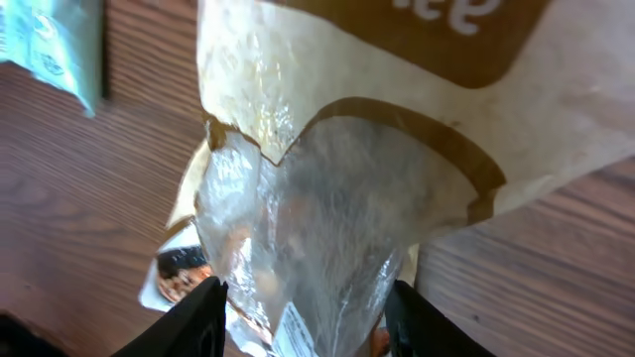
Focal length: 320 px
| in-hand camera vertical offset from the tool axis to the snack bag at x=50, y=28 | 7 cm up |
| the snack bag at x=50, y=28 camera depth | 13 cm |
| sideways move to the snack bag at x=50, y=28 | 11 cm to the left |
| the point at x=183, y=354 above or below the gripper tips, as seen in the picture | below |
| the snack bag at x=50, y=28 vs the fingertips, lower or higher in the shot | higher |
